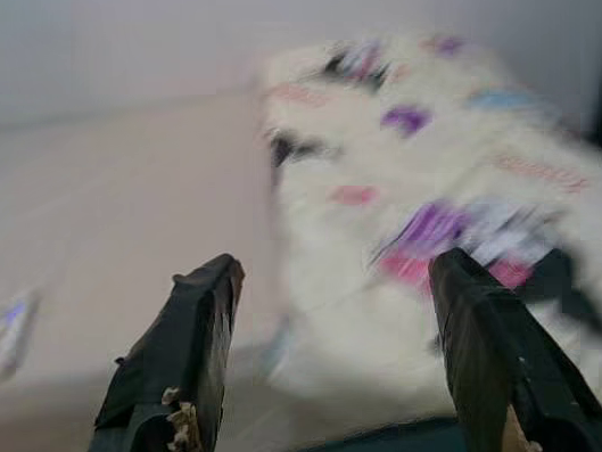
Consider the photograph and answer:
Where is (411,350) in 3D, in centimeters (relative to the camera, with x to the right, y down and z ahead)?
(10.4, 11.8, 44.1)

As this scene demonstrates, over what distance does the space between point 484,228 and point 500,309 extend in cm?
51.6

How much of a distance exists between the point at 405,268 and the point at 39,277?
1.948ft

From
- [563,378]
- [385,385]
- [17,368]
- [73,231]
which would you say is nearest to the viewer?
[563,378]

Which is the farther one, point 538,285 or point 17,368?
point 17,368

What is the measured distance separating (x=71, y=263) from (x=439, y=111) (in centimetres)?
71.0

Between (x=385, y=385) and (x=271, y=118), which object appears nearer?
(x=385, y=385)

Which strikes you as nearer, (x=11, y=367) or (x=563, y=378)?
(x=563, y=378)

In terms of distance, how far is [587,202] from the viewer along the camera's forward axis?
602 mm

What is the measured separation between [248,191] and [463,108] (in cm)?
42.8

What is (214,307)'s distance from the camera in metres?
0.080

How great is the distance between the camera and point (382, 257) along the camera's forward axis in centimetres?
52.2

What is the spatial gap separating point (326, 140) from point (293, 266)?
0.357 m

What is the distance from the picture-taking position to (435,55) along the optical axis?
1.065 metres

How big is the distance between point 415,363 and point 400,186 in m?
0.312

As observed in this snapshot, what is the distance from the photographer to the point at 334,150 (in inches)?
31.13

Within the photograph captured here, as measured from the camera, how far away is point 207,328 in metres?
0.073

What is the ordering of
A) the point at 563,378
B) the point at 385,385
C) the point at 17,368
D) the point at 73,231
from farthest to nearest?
the point at 73,231
the point at 17,368
the point at 385,385
the point at 563,378

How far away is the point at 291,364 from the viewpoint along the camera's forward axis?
0.450 m

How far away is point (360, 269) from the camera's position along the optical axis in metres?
0.510

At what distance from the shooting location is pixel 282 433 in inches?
24.09

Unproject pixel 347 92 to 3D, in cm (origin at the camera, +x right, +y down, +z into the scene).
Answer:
(9.9, -28.2, 97.6)

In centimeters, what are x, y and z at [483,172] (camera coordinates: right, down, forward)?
(27.0, -7.9, 68.8)
